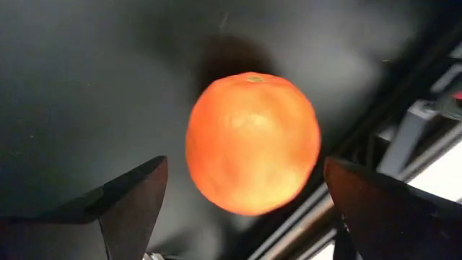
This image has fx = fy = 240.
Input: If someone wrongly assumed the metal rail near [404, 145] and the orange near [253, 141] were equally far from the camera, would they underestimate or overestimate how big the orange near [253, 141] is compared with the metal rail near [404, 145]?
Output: overestimate
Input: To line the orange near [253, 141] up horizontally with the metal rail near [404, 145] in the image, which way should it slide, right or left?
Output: right
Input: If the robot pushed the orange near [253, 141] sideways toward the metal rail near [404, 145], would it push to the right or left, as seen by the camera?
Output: right
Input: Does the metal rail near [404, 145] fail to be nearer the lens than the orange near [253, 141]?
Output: yes
